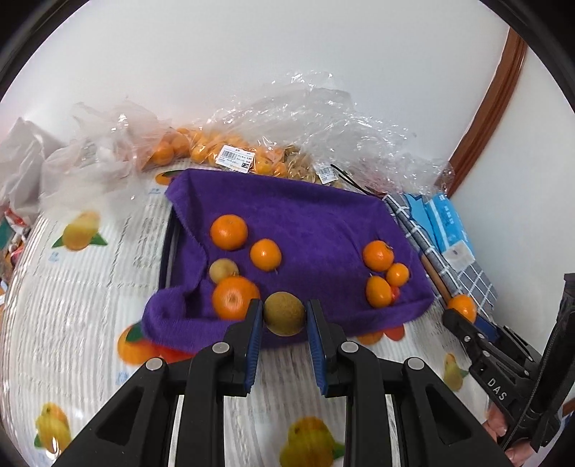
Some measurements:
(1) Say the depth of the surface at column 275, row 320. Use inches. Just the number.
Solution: 4.6
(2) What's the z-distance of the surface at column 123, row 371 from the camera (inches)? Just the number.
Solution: 5.1
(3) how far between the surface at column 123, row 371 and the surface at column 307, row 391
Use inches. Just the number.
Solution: 6.5
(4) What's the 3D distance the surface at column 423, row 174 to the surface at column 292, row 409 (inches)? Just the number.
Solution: 23.9
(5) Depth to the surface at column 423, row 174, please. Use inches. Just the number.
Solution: 19.2
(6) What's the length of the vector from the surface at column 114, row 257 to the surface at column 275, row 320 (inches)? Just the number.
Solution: 7.7
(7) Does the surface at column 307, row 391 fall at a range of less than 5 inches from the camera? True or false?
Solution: False.
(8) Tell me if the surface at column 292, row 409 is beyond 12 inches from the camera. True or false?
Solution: False.
